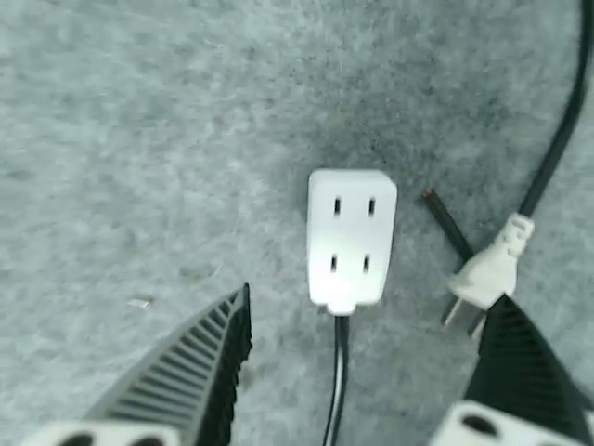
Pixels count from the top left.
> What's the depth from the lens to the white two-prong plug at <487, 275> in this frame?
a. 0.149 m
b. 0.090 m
a
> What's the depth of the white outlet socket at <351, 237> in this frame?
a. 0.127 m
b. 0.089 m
a
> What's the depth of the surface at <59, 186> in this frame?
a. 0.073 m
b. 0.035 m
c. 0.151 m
c
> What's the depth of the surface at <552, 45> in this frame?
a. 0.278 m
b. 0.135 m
b
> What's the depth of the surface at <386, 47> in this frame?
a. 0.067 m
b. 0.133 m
b
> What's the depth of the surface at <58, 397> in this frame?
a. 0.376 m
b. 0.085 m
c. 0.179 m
c
